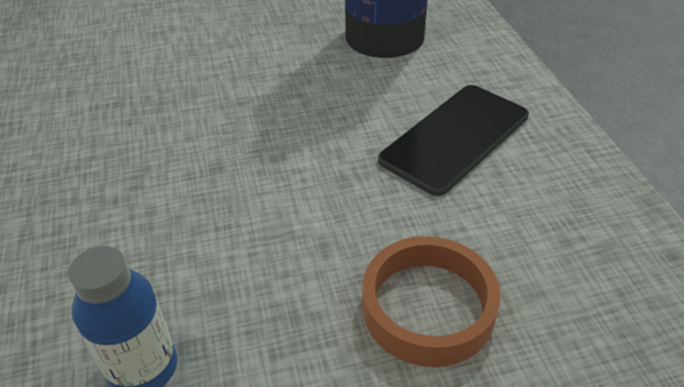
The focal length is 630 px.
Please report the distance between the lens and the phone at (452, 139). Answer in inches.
approximately 22.2 inches

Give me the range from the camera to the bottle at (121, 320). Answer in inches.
approximately 13.8 inches

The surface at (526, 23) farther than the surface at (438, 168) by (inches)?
approximately 62.0 inches

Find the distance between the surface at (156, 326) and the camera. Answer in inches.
approximately 14.9 inches

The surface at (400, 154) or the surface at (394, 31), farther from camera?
the surface at (394, 31)

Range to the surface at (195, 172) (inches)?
approximately 21.7 inches

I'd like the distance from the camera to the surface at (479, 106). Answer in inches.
approximately 23.5 inches

